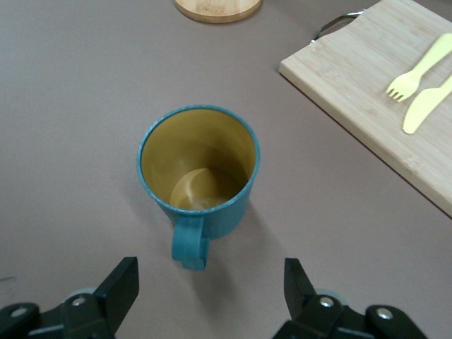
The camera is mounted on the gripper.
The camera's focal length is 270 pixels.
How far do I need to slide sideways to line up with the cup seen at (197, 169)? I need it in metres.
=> Left: 0.022 metres.
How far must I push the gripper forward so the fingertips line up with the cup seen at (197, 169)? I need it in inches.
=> About 4.9 inches.
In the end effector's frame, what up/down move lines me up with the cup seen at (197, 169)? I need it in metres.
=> Up: 0.054 metres.
